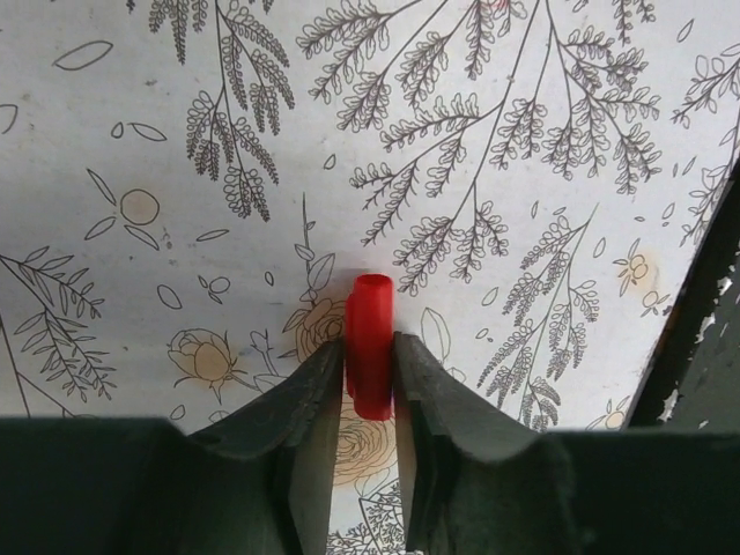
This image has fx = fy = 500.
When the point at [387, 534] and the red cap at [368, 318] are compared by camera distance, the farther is the point at [387, 534].
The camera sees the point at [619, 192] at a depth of 145 mm.
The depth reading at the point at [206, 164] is 122 mm.
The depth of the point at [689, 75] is 134 mm.
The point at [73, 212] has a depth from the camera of 122 mm.
